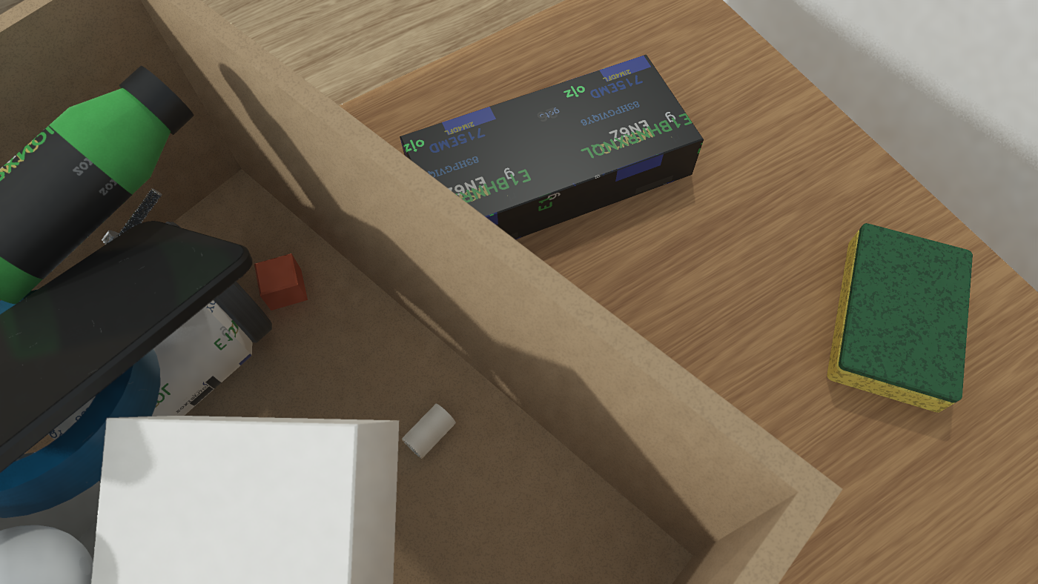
line length the sponge at (902,318) to the bottle at (80,176) = 0.427 m
depth at the sponge at (902,318) = 0.414 m
larger camera distance the bottle at (80,176) or the block at (280,281) = The block
line length the block at (280,281) to the cap at (428,430) = 0.129 m
